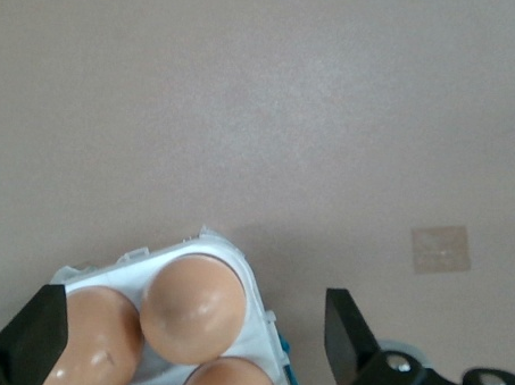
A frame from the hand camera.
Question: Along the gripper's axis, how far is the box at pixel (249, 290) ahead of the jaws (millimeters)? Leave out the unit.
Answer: 32

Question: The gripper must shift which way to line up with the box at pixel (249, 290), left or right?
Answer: right

